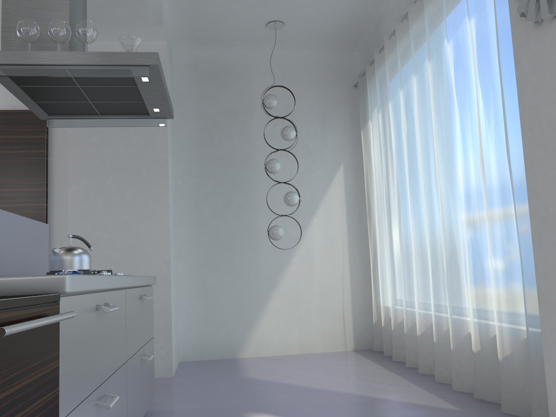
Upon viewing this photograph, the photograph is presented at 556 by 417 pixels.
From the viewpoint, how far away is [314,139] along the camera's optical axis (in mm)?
6113

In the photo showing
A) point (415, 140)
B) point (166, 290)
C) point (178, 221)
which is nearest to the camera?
point (415, 140)

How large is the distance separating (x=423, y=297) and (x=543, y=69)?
2.27 metres

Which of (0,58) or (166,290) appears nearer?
(0,58)

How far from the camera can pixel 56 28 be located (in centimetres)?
287

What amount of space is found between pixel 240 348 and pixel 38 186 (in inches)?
104

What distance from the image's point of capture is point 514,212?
305cm

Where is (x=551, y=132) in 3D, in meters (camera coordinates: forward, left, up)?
(2.51, -1.32, 0.36)

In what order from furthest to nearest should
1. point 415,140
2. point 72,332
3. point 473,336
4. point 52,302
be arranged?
1. point 415,140
2. point 473,336
3. point 72,332
4. point 52,302

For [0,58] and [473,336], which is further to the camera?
[473,336]

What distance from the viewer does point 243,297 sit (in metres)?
5.78

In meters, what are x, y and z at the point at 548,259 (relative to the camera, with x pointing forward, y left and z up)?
(2.55, -1.33, -0.25)

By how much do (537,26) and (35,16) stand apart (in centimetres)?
275

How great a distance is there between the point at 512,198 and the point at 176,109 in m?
4.00

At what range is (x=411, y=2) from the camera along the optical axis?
4350 millimetres

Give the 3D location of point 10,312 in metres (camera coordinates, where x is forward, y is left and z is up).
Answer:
(1.17, 0.59, -0.23)

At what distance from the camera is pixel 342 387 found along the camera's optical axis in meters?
4.00

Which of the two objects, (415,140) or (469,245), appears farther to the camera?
(415,140)

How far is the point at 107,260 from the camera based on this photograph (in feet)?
15.9

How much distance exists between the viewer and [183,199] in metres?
5.85

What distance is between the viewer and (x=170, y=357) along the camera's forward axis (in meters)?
4.79

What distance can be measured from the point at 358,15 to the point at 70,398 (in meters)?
4.82

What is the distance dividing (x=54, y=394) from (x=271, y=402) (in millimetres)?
2416
